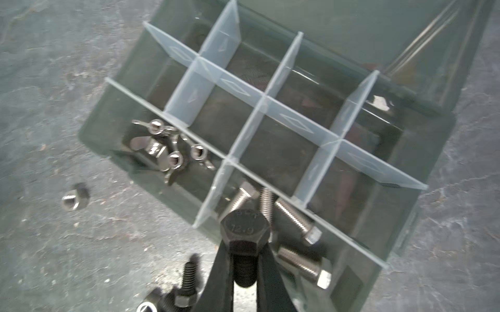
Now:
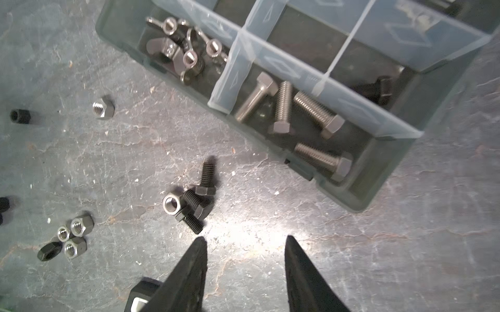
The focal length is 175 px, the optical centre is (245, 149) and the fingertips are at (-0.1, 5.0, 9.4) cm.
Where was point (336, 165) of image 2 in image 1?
[316, 274]
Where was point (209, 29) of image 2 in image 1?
[195, 139]
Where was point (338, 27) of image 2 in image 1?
[311, 140]
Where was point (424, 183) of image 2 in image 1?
[395, 283]
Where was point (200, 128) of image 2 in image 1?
[182, 223]
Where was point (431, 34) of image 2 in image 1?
[383, 168]
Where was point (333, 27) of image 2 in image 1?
[306, 138]
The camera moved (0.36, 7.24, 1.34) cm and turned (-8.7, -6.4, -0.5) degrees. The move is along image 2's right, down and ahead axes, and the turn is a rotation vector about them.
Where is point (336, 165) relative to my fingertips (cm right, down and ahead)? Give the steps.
Match in image 1: (316, 274)
Lens distortion: small, but non-square pixels can throw off triangulation
Estimated depth ≈ 15.8 cm
Right of the camera = (x − centre x) × depth / focal length = (336 − 245) × 15.8 / 175 = 8.2 cm
Down from the camera = (y − centre y) × depth / focal length = (165 − 149) × 15.8 / 175 = 1.4 cm
Offset = (right, down, depth) − fingertips = (8.2, 1.4, 15.8) − (-0.1, 5.0, 9.4) = (8.3, -3.6, 6.4) cm
Between the fingers? no
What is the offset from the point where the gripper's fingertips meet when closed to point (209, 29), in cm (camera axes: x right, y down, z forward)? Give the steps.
Match in image 1: (195, 139)
Lens distortion: small, but non-square pixels can throw off triangulation
Estimated depth ≈ 18.0 cm
Right of the camera ≈ -3.7 cm
Down from the camera ≈ -11.5 cm
Offset = (right, down, depth) − fingertips = (-3.7, -11.5, 18.0) − (-0.1, 5.0, 9.4) = (-3.6, -16.5, 8.6) cm
Between the fingers? no
